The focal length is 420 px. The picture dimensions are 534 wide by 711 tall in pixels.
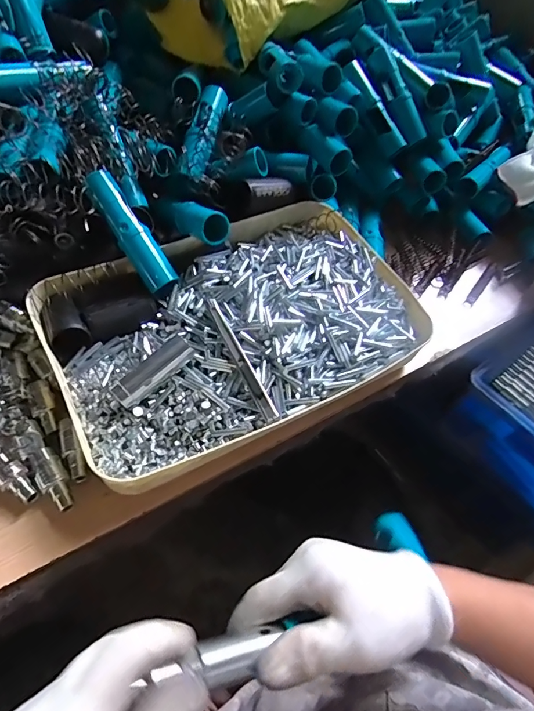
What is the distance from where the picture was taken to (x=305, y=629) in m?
0.240

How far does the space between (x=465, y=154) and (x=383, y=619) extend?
0.544 meters

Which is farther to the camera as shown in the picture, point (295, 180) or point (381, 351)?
point (295, 180)

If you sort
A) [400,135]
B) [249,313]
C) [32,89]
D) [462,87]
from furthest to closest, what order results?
[462,87] > [400,135] > [32,89] > [249,313]

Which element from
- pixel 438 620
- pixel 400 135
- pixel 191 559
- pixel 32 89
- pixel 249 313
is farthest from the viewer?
pixel 191 559

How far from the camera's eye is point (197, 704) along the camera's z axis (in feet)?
0.651

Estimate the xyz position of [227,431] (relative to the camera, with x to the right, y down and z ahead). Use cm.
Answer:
(-3.0, 5.8, 32.5)

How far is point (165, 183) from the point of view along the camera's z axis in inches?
18.14

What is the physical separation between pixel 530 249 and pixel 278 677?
0.555m

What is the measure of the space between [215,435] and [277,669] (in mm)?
152

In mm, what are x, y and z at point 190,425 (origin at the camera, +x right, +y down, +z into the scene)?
(-60, 54, 326)

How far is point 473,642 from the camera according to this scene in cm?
26.5

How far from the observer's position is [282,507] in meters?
0.744

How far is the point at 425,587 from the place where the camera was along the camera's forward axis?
0.256m

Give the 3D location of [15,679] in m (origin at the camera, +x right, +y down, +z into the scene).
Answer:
(-0.236, 0.305, 0.396)

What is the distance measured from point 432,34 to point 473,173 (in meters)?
0.215

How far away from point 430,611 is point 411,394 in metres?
0.380

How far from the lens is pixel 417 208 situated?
0.542 meters

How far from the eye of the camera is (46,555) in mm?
300

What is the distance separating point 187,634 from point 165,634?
1.5 cm

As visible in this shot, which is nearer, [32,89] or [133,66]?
[32,89]

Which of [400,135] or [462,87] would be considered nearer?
[400,135]

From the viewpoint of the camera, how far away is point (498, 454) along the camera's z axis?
53.3cm
